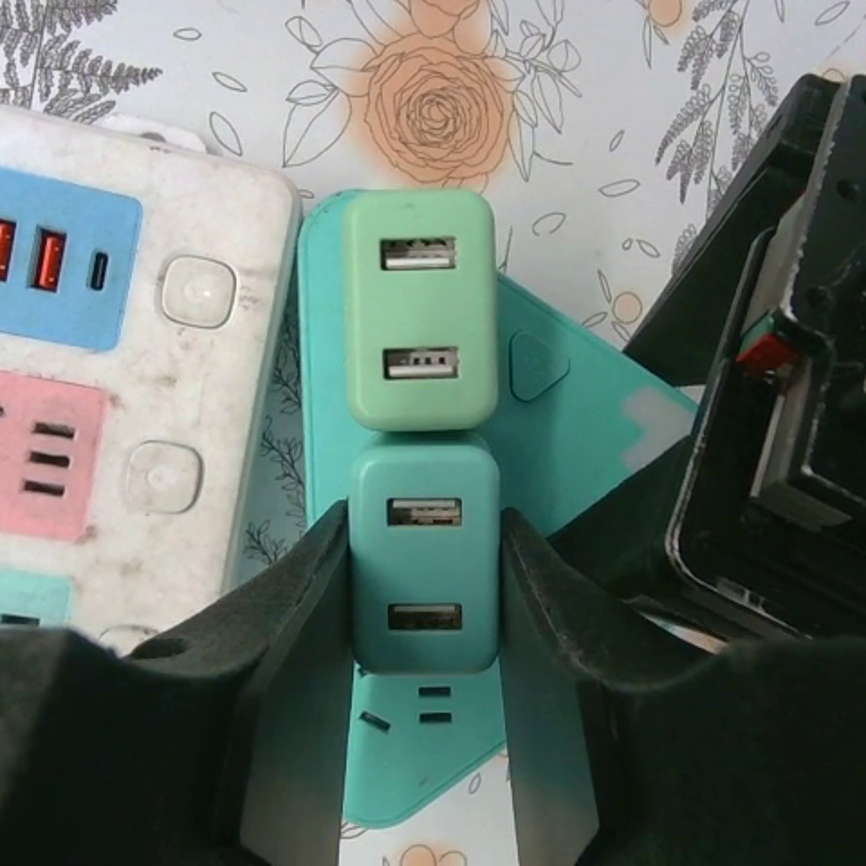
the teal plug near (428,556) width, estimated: 2.4 centimeters.
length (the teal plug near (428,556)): 4.0 centimeters.
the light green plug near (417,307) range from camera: 11.8 centimeters.
